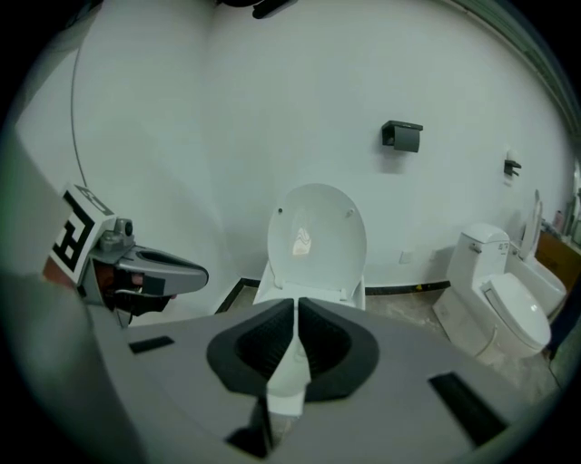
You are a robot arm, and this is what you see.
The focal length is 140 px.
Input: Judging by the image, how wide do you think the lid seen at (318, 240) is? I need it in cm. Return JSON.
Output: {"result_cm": 35.0}
